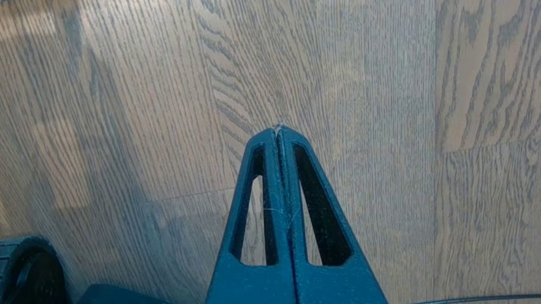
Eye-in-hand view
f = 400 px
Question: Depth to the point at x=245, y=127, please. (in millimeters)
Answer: 474

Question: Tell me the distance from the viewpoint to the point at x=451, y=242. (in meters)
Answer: 0.547

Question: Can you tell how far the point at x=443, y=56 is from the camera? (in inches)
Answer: 17.6

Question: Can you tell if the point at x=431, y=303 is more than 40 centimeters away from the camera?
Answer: Yes.

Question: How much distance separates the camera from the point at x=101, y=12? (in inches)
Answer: 16.4

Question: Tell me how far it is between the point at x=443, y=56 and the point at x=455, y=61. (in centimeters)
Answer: 1.5

